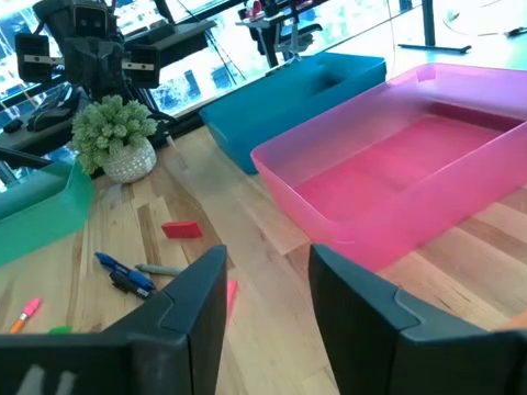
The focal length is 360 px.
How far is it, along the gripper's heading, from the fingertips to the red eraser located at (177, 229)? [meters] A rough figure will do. The fingertips would draw even with the red eraser located at (177, 229) after a forward move of 0.29 m.
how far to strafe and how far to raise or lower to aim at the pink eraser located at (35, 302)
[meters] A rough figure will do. Lining up the fingers on the pink eraser located at (35, 302) means moving them 0.25 m to the left and 0.20 m down.
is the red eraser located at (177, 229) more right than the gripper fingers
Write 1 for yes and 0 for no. 0
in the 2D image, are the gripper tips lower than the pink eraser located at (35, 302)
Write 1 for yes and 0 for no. 0.
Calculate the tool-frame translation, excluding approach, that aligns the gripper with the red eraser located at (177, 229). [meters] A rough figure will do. The alignment correction needed for the red eraser located at (177, 229) in the gripper's own frame is 0.08 m to the left and 0.13 m down.
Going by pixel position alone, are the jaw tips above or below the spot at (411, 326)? The jaw tips appear above the spot at (411, 326) in the picture.
